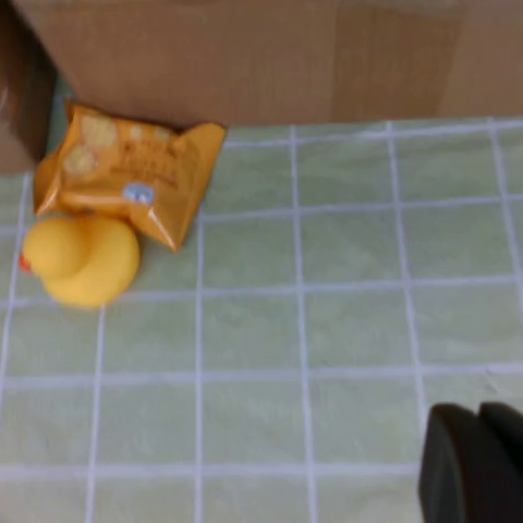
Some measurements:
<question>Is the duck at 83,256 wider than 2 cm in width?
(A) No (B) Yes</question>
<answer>B</answer>
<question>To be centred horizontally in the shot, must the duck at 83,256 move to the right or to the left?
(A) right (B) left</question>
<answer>A</answer>
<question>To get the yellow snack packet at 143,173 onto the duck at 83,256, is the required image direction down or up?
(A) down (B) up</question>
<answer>A</answer>
